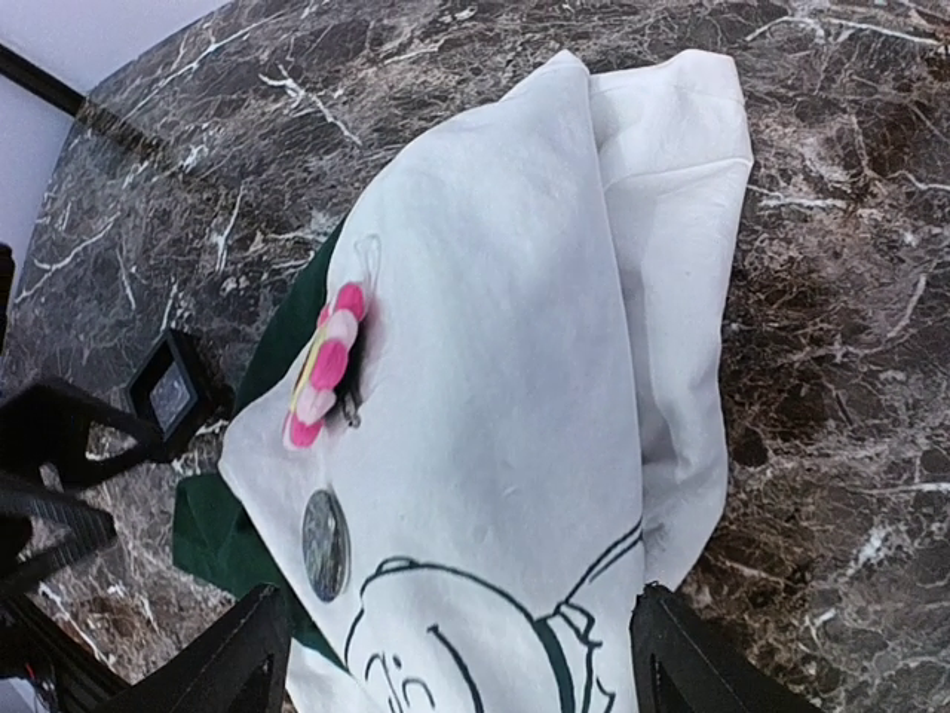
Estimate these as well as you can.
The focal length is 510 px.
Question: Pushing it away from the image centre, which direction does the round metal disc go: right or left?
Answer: left

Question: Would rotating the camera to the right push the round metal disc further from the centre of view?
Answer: yes

